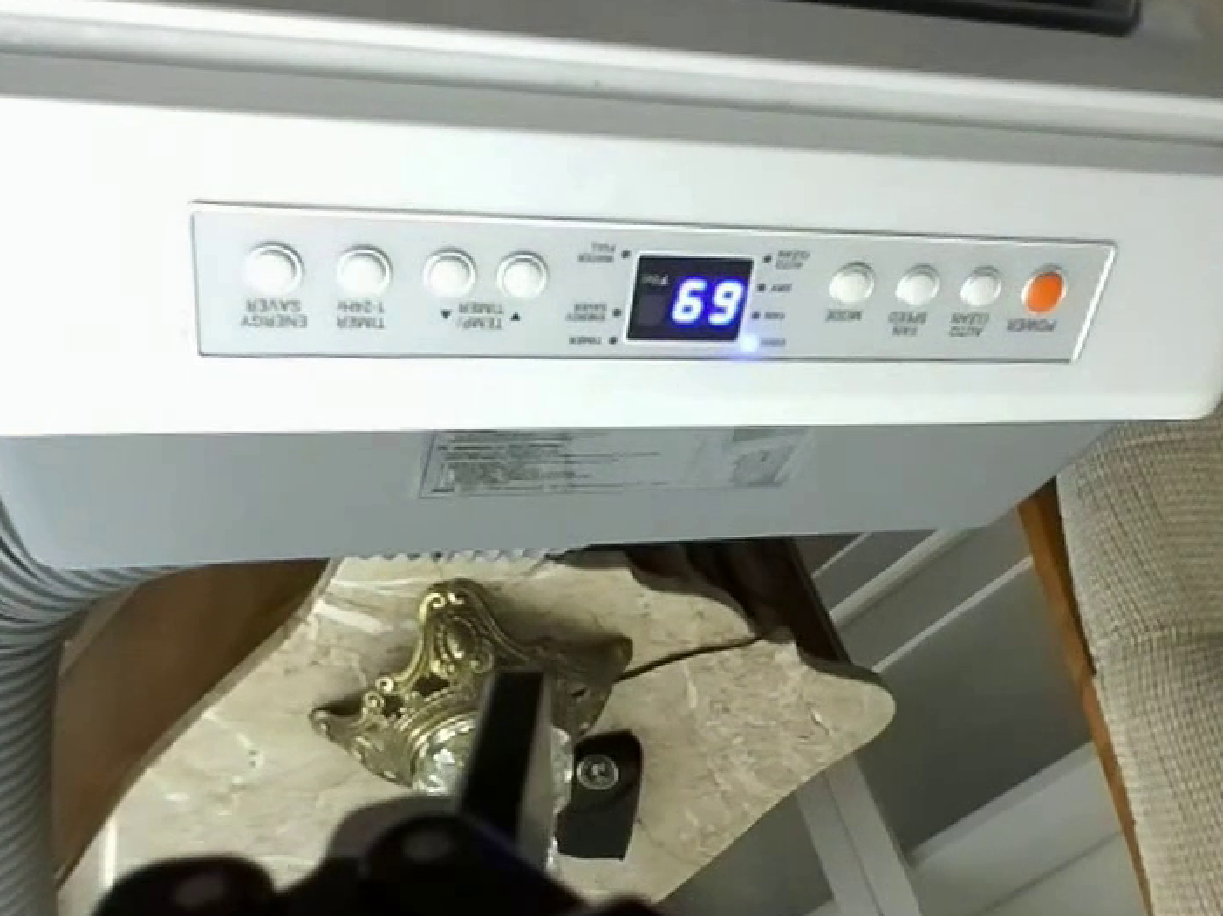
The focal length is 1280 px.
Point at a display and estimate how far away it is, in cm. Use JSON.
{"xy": [693, 292], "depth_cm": 41.6}
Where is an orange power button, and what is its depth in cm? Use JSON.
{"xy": [1042, 292], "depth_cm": 45.7}
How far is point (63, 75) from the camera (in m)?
0.322
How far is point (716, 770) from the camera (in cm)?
112.4
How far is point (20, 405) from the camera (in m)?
0.367
